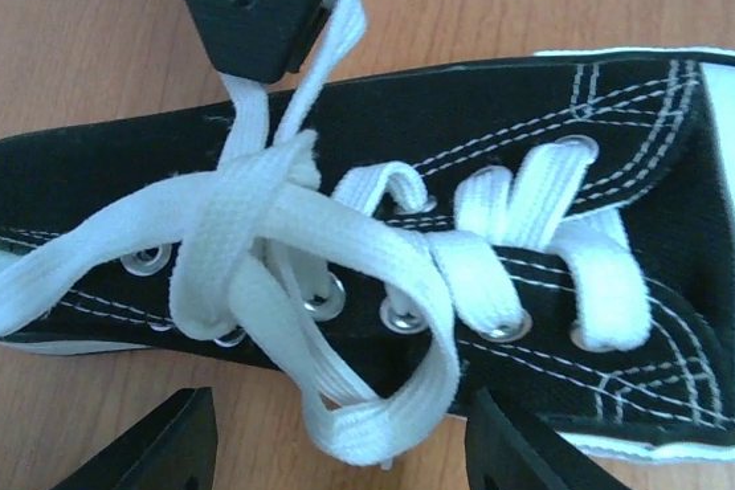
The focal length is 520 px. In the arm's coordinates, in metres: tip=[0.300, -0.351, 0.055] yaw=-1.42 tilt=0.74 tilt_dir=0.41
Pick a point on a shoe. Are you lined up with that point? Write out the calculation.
Shoe: pixel (533, 227)
Where the gripper would land if it went straight down: (341, 422)
Error right in the picture ≈ 0.036 m
Error up in the picture ≈ 0.033 m
Picture right, in the arm's axes = (cos(yaw), sin(yaw)) = (cos(-1.42), sin(-1.42)) = (0.150, -0.989)
Picture up, in the arm's axes = (-sin(yaw), cos(yaw)) = (0.989, 0.150)
Move = error right · picture right + error up · picture up = 0.036 · (0.150, -0.989) + 0.033 · (0.989, 0.150) = (0.038, -0.031) m
Target = tip + move = (0.300, -0.351) + (0.038, -0.031) = (0.338, -0.382) m
Distance to move = √(0.038² + (-0.031)²) = 0.049 m
Lined up (within 0.02 m)? 0.049 ≥ 0.02, so no
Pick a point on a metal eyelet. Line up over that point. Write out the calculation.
Metal eyelet: pixel (145, 262)
Where the gripper would land if it went straight down: (341, 422)
Error right in the picture ≈ -0.033 m
Error up in the picture ≈ 0.028 m
Picture right, in the arm's axes = (cos(yaw), sin(yaw)) = (cos(-1.42), sin(-1.42)) = (0.150, -0.989)
Picture up, in the arm's axes = (-sin(yaw), cos(yaw)) = (0.989, 0.150)
Move = error right · picture right + error up · picture up = -0.033 · (0.150, -0.989) + 0.028 · (0.989, 0.150) = (0.023, 0.037) m
Target = tip + move = (0.300, -0.351) + (0.023, 0.037) = (0.323, -0.314) m
Distance to move = √(0.023² + 0.037²) = 0.044 m
Lined up to begin with (within 0.02 m)? 0.044 ≥ 0.02, so no
